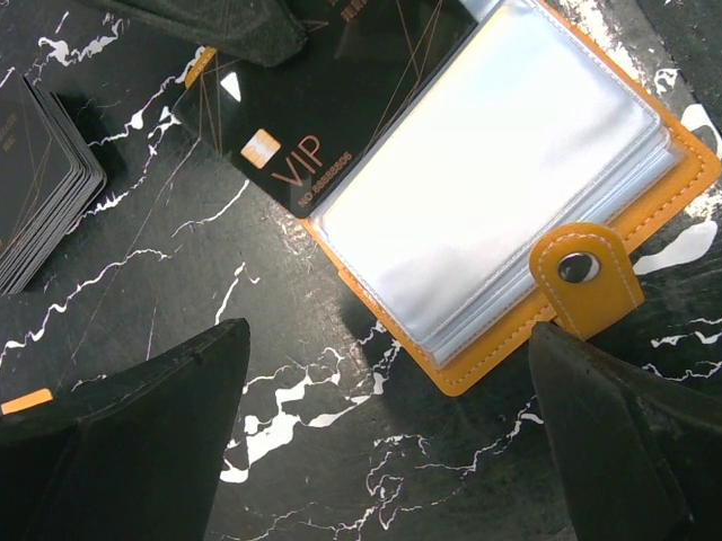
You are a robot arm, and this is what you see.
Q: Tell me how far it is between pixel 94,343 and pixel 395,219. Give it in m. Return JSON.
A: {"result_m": 0.162}
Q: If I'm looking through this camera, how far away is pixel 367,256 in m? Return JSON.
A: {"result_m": 0.159}
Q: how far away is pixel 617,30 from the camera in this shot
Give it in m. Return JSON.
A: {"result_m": 0.135}
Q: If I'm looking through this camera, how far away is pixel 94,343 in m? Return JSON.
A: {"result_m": 0.232}
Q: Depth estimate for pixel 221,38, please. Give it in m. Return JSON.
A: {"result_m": 0.138}
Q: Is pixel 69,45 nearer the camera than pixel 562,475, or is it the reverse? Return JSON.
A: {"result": "pixel 562,475"}
